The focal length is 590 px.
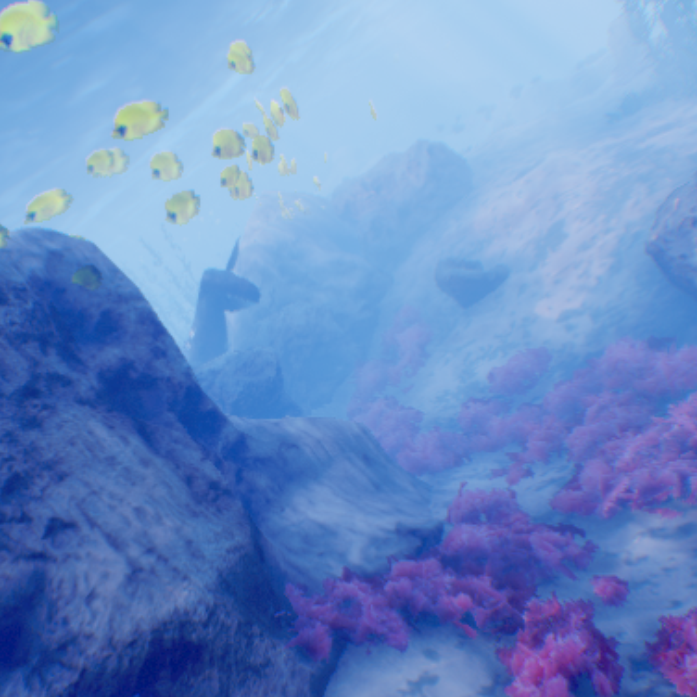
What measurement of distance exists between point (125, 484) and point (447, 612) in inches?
154

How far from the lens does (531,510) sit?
30.7 feet

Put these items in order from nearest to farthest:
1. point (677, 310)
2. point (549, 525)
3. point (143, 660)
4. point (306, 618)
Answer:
point (143, 660) → point (306, 618) → point (549, 525) → point (677, 310)

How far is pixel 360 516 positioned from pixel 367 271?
15.9 m

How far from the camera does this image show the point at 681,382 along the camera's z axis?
1037cm

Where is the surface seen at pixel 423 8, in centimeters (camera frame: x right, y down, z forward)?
(687, -3460, 6810)

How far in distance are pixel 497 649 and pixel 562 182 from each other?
649 inches

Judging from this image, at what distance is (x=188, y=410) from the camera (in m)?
8.87

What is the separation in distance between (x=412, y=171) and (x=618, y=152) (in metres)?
7.95

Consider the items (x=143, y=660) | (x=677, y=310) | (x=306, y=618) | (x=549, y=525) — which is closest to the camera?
(x=143, y=660)

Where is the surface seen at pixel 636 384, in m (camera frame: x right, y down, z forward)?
(4.75, 0.71, 10.97)

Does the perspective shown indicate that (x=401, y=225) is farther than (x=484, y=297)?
Yes

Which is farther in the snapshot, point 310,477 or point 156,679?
point 310,477

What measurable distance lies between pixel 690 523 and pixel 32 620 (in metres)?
7.58

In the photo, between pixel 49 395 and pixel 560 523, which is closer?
pixel 49 395

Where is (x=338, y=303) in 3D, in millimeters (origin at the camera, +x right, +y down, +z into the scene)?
(-562, -1585, 22928)

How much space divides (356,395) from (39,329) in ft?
45.6

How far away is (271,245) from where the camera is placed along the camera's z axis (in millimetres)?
24858

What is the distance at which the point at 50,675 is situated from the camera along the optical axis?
4767mm

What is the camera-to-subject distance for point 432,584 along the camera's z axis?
22.9 feet

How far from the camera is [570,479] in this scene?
9.44 metres

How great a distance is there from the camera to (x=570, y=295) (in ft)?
52.8

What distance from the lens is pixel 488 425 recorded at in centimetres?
1375
